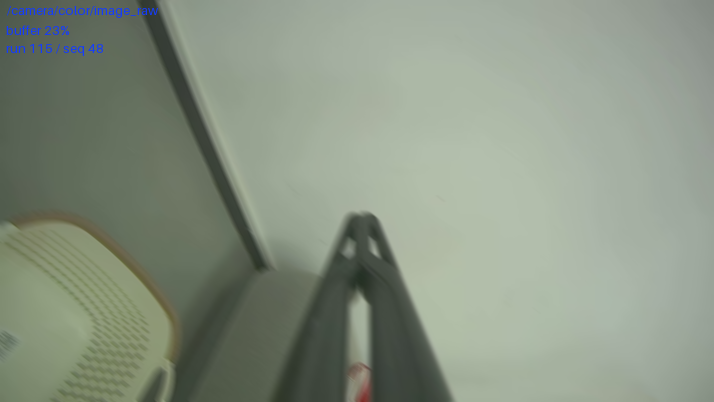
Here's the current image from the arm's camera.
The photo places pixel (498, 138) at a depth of 54.8 cm.
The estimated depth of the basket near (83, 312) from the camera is 36.2 cm.
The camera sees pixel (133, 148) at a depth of 49.8 cm.
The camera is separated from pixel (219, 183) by 67.9 cm.
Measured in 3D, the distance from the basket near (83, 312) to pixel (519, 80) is 80.9 cm.
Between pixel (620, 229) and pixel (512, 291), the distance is 29.4 cm.
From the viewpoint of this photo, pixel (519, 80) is 48.7 cm away.
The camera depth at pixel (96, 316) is 36.8 cm.
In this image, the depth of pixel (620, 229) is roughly 60.0 cm.
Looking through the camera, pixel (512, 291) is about 75.0 cm away.
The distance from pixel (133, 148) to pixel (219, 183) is 20.4 cm.
